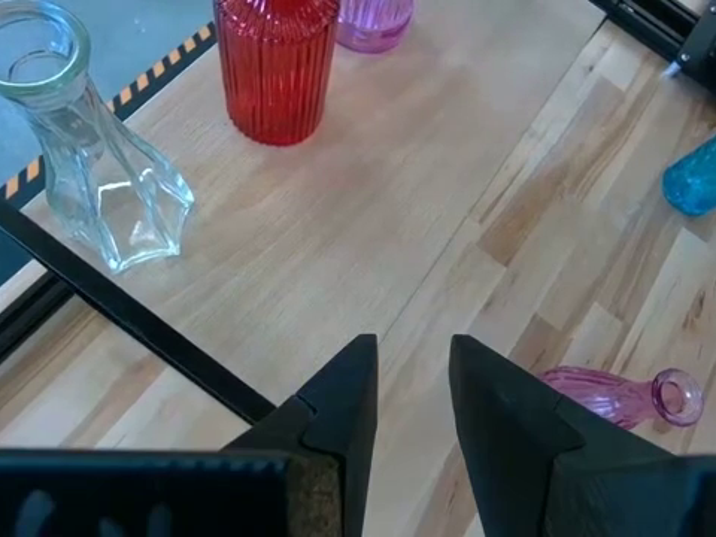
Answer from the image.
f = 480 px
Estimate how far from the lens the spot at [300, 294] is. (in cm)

27 cm

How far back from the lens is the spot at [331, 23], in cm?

24 cm

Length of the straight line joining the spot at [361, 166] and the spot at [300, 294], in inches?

4 in

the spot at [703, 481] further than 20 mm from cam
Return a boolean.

true

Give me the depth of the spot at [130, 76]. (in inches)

56 in

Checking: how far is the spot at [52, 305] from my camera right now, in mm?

377 mm

